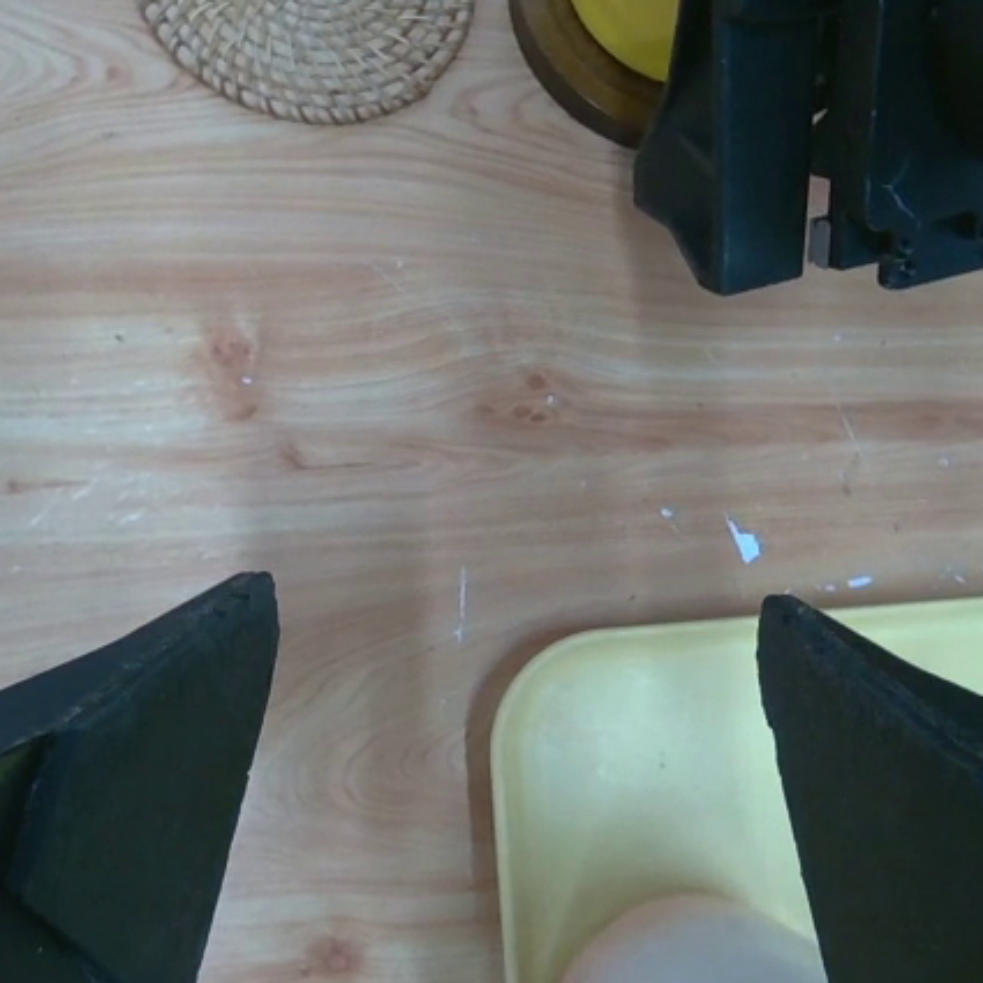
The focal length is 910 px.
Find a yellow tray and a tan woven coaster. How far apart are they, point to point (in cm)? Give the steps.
Yellow tray: at (634, 764), depth ≈ 27.1 cm
Tan woven coaster: at (311, 26), depth ≈ 28.2 cm
Gap in the image plane ≈ 24.9 cm
Depth gap = 28.2 - 27.1 = 1.1 cm
Straight-line distance = sqrt(gap in the image plane^2 + depth gap^2) = sqrt(24.9^2 + 1.1^2) = 24.9 cm
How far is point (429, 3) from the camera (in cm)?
29.1
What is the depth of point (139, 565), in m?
0.25
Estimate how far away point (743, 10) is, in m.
0.15
